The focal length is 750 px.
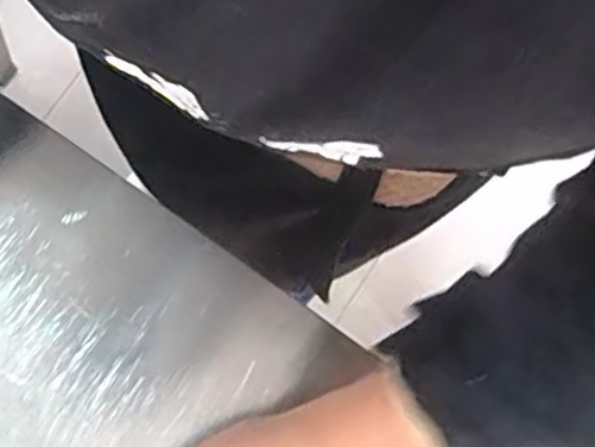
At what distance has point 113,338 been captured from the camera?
0.45m

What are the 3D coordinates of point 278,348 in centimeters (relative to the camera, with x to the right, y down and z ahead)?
(-1.5, 7.5, 46.3)

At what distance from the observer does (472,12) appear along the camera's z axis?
0.653 feet

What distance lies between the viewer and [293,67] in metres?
0.24

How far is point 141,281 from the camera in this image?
0.46 m

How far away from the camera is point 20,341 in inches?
16.96

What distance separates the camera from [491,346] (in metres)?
0.35

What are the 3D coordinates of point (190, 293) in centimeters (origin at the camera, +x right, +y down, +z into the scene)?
(-6.7, 4.2, 46.0)

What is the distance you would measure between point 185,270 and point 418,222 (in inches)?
8.76

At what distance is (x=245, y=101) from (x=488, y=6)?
0.288ft

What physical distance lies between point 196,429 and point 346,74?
0.925 feet

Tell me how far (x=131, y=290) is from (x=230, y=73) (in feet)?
0.79

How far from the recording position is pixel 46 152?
0.46m

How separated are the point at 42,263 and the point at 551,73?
332 mm

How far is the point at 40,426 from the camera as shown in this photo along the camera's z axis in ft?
1.40

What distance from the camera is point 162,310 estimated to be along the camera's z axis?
0.46 metres

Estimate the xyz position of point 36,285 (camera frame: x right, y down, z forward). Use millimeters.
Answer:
(-160, 39, 440)
